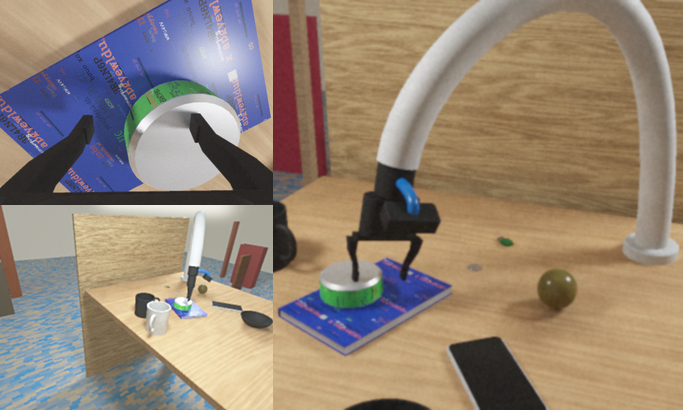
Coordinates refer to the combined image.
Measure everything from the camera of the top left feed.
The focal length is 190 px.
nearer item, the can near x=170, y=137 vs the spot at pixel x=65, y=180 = The can near x=170, y=137.
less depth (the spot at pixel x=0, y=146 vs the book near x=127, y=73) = The book near x=127, y=73.
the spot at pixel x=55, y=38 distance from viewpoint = 13 centimetres.
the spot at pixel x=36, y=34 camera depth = 13 centimetres.
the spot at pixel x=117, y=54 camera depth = 13 centimetres.
